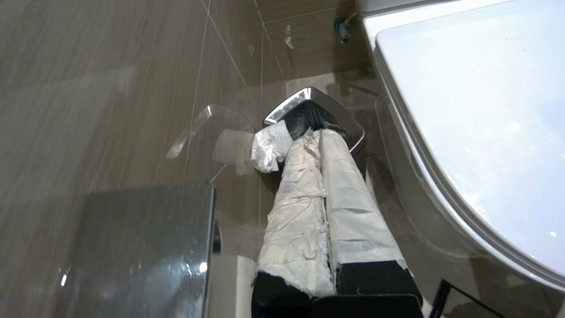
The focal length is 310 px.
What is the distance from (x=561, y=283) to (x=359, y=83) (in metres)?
0.888

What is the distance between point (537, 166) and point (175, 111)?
0.492 m

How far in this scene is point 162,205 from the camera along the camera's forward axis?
0.749 ft

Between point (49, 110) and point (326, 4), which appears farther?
point (326, 4)

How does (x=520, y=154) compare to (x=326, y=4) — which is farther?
(x=326, y=4)

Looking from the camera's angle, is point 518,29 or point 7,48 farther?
point 518,29

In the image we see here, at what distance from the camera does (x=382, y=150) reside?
38.83 inches

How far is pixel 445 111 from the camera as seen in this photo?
484 millimetres

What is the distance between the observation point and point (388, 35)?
59.9cm

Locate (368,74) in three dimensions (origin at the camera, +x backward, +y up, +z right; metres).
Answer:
(-1.142, 0.313, 0.321)

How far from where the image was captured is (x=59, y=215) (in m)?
0.216

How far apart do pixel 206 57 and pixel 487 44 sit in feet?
1.523

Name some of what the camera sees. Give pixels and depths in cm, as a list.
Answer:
- small square steel waste bin [311, 113]: 88.7 cm

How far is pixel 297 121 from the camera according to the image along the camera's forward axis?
34.42 inches

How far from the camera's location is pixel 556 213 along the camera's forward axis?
39.0cm

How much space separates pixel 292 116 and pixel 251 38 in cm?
23.8

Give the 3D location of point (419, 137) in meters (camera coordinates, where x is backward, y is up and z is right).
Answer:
(-0.496, 0.035, 0.222)

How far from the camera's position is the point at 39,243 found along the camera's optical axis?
20.0 centimetres
